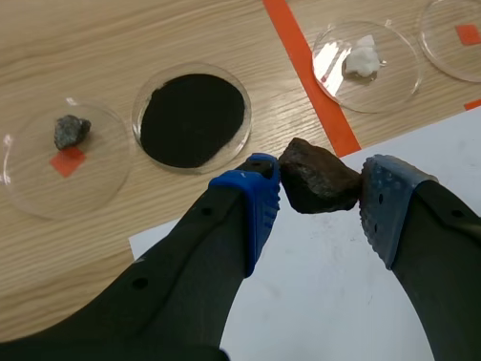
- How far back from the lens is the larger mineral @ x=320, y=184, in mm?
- about 141 mm
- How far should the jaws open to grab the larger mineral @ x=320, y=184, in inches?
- about 1.3 in
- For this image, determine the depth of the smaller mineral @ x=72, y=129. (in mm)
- about 262 mm
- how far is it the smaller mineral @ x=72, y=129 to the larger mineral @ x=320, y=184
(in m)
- about 0.207 m
